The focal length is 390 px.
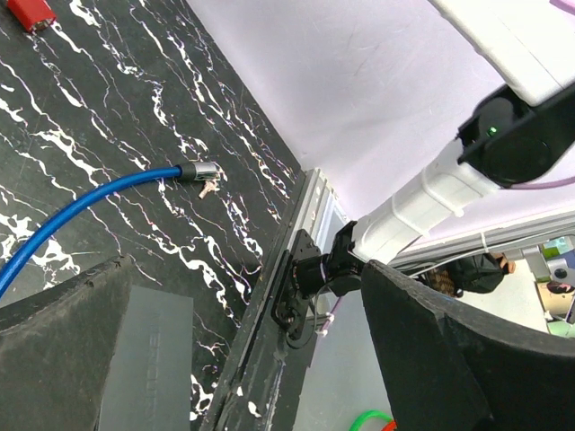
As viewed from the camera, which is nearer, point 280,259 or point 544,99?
point 544,99

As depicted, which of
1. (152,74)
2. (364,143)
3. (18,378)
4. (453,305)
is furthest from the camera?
(364,143)

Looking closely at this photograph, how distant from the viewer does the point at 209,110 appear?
605 mm

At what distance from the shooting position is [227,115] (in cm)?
64.4

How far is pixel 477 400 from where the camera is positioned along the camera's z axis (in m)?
0.078

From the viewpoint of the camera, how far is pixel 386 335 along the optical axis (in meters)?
0.125

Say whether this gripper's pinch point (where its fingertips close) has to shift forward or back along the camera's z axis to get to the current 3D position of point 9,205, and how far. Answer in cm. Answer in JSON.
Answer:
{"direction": "forward", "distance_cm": 16.7}

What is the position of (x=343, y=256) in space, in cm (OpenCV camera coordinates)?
(8.0, 5.9, 57.1)

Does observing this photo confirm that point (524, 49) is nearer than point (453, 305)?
No

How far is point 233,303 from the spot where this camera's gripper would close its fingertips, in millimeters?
385

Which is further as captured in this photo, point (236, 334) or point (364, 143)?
point (364, 143)

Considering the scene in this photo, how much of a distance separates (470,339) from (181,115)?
52.9cm

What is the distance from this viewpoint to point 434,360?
0.095 m

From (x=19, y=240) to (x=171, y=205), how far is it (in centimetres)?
18.7

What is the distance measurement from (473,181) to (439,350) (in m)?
0.394

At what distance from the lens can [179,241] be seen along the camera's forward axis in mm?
470

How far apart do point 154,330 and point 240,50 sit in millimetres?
539

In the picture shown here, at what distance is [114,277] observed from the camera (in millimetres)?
126

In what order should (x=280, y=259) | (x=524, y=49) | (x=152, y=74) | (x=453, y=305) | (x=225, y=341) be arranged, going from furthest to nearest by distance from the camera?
(x=280, y=259) → (x=152, y=74) → (x=225, y=341) → (x=524, y=49) → (x=453, y=305)

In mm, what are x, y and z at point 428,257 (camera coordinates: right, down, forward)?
(307, 92, 885)

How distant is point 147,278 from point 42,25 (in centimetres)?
29.5

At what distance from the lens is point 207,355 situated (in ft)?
1.478

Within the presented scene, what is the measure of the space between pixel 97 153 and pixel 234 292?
9.84 inches

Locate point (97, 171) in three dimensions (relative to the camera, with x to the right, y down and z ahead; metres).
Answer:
(-0.204, -0.047, 0.400)

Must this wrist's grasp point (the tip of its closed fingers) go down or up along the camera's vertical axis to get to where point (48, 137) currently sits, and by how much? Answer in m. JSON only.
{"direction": "up", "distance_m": 0.097}

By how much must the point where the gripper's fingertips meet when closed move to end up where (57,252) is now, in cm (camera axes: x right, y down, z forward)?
(-19.6, 1.5, 19.0)

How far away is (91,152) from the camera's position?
1.313 feet
